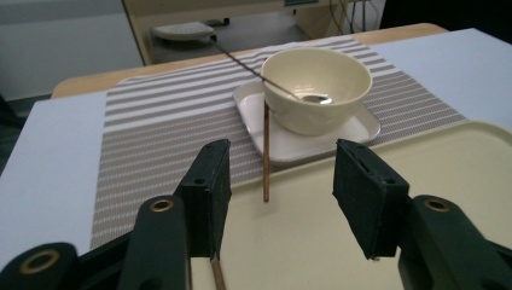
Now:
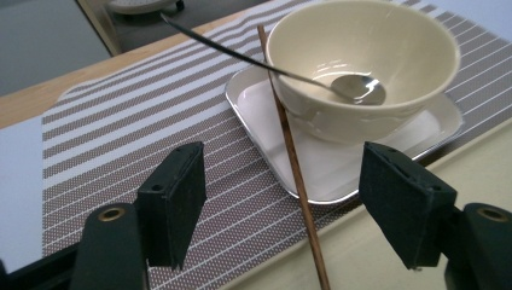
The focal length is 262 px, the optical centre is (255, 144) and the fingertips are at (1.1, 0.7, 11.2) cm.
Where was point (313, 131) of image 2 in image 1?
[285, 123]
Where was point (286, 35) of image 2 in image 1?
[277, 63]
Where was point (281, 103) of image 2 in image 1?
[266, 102]
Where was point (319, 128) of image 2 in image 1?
[289, 121]
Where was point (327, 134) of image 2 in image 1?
[295, 126]
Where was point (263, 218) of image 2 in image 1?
[240, 168]
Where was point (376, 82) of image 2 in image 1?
[329, 100]
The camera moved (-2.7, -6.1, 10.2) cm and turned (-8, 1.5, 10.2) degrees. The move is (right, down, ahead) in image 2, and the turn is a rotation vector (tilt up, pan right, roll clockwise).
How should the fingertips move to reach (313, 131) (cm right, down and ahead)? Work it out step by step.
In image 1: (285, 123)
Lens distortion: small
Corrected for the turn = (285, 123) rotated by (8, -1.5, -10.2) degrees = (271, 81)
Parallax in y = 81 − 131 = -50 px
Pixels from centre = 81 − 144 = -63 px
Depth = (focal length × move down − pixels from centre × move ahead) ÷ parallax = (262 × (-6.1) − (-63) × 10.2) ÷ (-50) = (-1598.2 − (-642.6)) ÷ (-50) = -955.6 ÷ (-50) = 19.1 cm
Right of the camera = (x − centre x) × depth ÷ focal length = (313 − 255) × 19.1 ÷ 262 = 4.2 cm
Down from the camera = (y − centre y) × depth ÷ focal length = (131 − 144) × 19.1 ÷ 262 = -0.9 cm
Offset = (right, down, depth) − fingertips = (4.2, -0.9, 19.1) − (1.1, 0.7, 11.2) = (3.1, -1.6, 7.9) cm
Between the fingers? no
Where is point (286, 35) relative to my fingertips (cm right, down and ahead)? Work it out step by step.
In image 1: (277, 63)
Lens distortion: small
Corrected for the turn = (277, 63) rotated by (8, -1.5, -10.2) degrees = (252, 19)
Parallax in x = 252 − 286 = -34 px
Pixels from centre = 252 − 255 = -3 px
Depth = (focal length × move right − pixels from centre × move ahead) ÷ parallax = (262 × (-2.7) − (-3) × 10.2) ÷ (-34) = (-707.4 − (-30.6)) ÷ (-34) = -676.8 ÷ (-34) = 19.9 cm
Right of the camera = (x − centre x) × depth ÷ focal length = (286 − 255) × 19.9 ÷ 262 = 2.4 cm
Down from the camera = (y − centre y) × depth ÷ focal length = (35 − 144) × 19.9 ÷ 262 = -8.3 cm
Offset = (right, down, depth) − fingertips = (2.4, -8.3, 19.9) − (1.1, 0.7, 11.2) = (1.3, -9.0, 8.7) cm
Between the fingers? no
